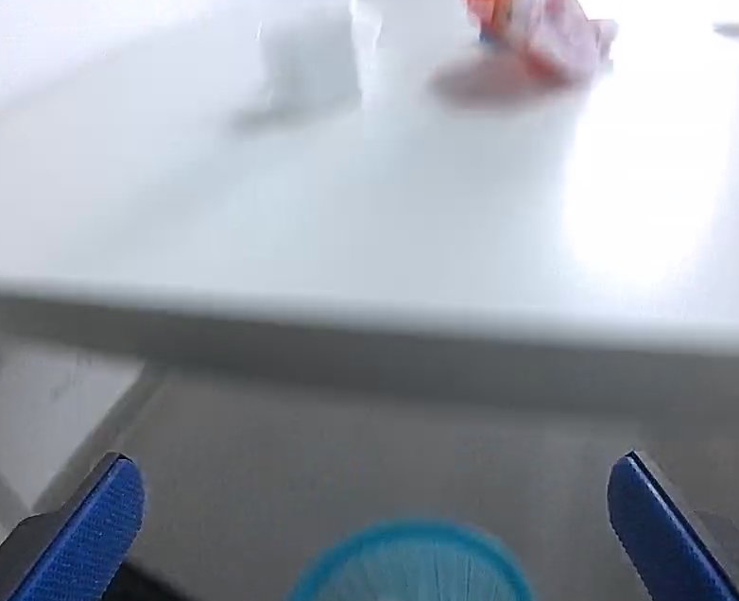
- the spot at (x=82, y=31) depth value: 97.2 cm
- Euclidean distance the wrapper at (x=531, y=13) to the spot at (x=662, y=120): 9.6 cm
